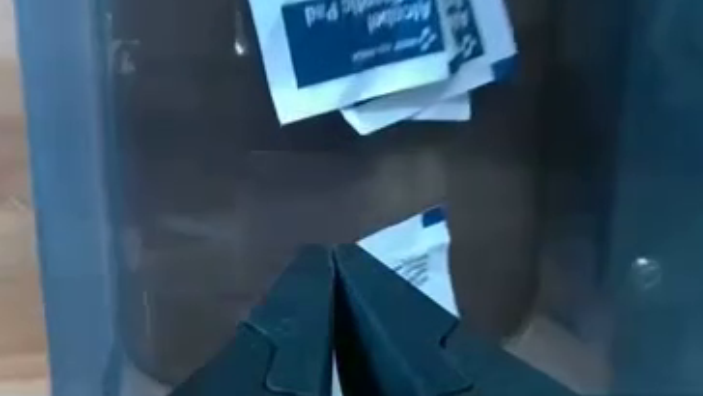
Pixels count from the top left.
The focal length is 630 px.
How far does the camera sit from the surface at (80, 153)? 14.8 centimeters from the camera.
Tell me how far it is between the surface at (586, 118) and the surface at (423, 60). Just about 5.8 centimeters.
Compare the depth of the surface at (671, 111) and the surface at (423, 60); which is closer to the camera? The nearer one is the surface at (423, 60).
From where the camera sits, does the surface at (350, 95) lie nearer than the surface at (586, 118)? yep
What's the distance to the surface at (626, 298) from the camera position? It's 18.8 centimeters away.
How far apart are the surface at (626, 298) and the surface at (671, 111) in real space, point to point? I'd say 5.4 centimeters.
